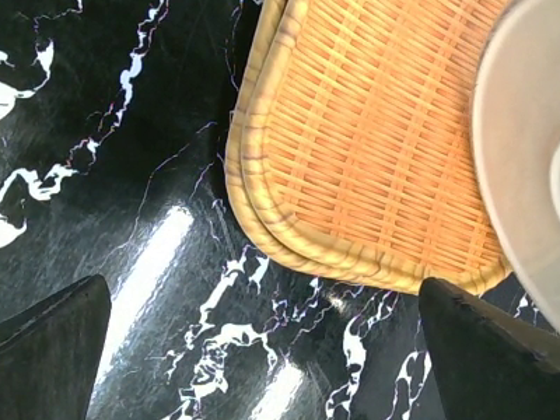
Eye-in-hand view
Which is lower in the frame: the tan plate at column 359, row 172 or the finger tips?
In the frame, the finger tips appear lower than the tan plate at column 359, row 172.

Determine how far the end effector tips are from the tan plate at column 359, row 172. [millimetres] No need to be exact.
Around 162 mm to the tan plate at column 359, row 172.

